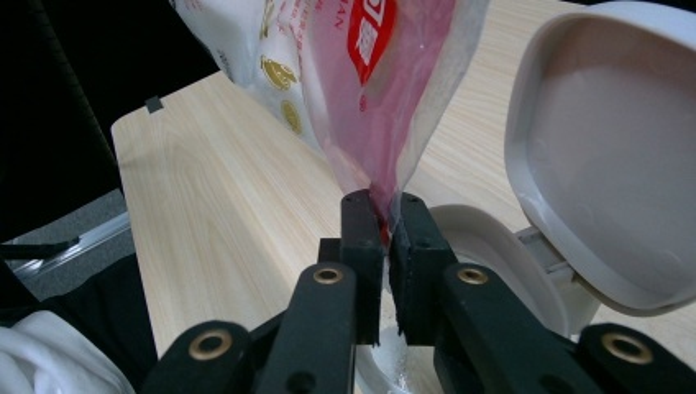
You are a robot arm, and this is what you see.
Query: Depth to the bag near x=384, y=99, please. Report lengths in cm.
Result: 9.3
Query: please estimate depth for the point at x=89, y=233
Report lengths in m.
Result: 1.260
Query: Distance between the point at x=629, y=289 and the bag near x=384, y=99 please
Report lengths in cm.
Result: 9.0
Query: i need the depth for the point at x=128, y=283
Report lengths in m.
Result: 0.391
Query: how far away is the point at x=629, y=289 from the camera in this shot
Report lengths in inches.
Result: 4.1
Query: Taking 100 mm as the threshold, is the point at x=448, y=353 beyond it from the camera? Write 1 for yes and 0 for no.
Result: 0
